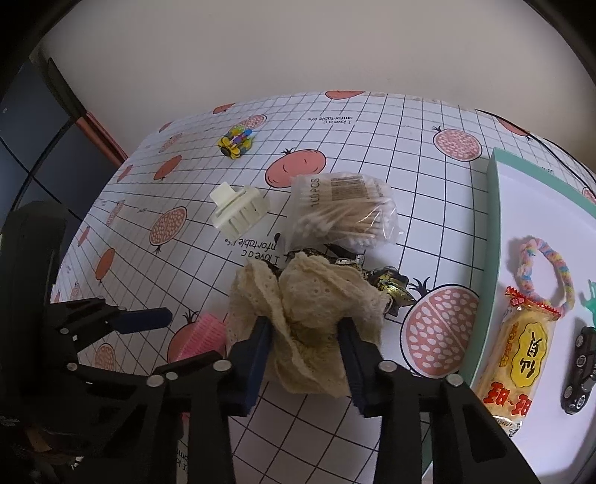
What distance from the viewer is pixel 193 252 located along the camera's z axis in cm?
21.2

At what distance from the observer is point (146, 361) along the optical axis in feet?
0.572

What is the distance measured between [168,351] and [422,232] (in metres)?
0.233

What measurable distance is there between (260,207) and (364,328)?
0.455 feet

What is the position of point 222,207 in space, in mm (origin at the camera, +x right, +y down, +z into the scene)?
(-66, -49, 198)

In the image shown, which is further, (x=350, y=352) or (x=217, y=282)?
(x=217, y=282)

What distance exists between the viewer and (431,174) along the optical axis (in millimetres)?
175

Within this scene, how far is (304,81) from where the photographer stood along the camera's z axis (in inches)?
13.55

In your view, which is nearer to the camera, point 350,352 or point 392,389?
point 392,389

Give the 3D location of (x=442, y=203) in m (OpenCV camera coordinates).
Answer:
(0.124, -0.050, 0.159)

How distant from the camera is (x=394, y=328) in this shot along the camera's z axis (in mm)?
131

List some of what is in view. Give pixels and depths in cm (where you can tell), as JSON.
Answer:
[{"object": "snack packet", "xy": [518, 357]}, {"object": "cream lace scrunchie", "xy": [317, 298]}, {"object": "black-and-gold wrapper", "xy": [387, 285], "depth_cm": 12.7}, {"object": "teal tray", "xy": [492, 223]}, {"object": "roller", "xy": [207, 333], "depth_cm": 15.3}, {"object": "braided hair tie", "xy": [540, 268]}]

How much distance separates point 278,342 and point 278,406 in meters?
0.058

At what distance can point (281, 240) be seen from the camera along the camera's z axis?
18.8cm

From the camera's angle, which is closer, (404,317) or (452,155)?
(404,317)

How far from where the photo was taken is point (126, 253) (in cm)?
25.7

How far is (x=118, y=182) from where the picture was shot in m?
0.421

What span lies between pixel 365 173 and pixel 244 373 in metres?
0.193
